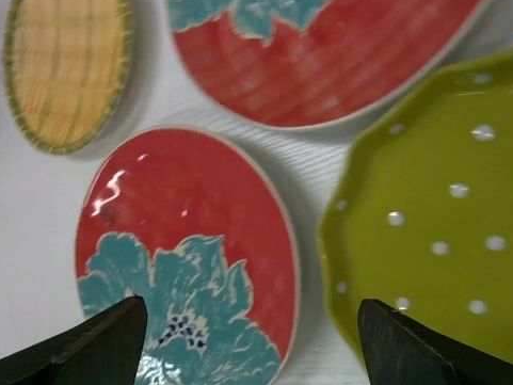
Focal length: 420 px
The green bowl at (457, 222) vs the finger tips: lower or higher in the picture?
higher
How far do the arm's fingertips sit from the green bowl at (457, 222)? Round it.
roughly 13 cm
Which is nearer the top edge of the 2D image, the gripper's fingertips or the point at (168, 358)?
the gripper's fingertips
